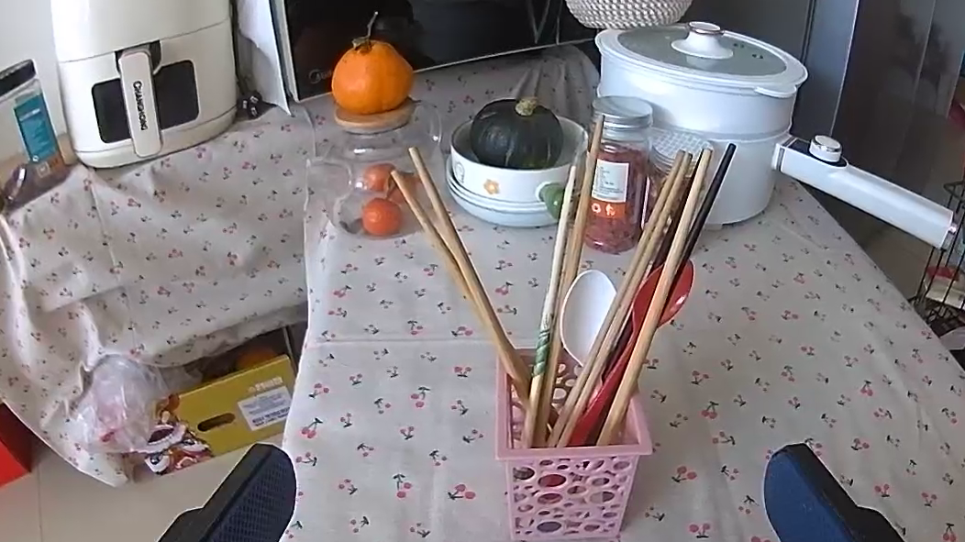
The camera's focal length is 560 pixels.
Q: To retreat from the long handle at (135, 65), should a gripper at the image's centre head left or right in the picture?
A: Right.
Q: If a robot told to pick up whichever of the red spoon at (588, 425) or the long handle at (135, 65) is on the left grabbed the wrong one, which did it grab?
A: The red spoon.
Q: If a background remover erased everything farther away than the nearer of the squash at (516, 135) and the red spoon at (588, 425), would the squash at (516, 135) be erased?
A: Yes.
